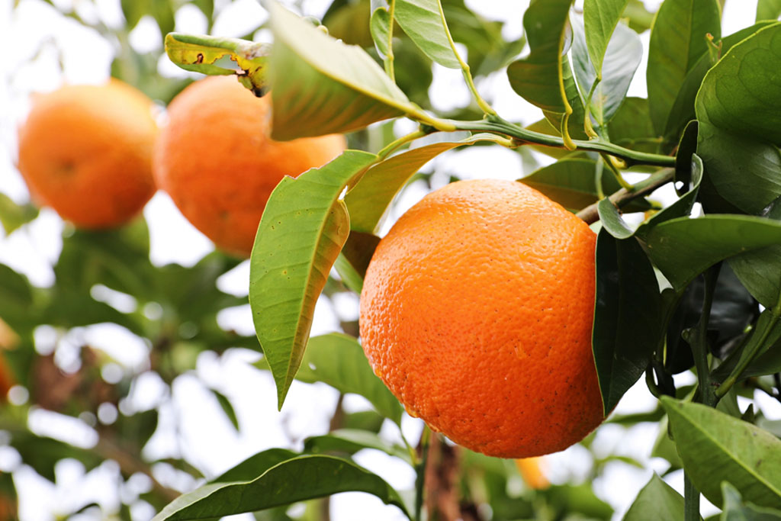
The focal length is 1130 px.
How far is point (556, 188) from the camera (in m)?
0.398
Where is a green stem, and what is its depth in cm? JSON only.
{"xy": [559, 142], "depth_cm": 31.9}
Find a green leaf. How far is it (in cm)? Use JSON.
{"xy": [298, 258], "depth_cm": 31.7}
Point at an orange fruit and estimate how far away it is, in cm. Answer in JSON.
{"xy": [486, 319], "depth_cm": 30.6}
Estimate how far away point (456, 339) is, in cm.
30.7
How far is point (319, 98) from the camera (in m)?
0.264
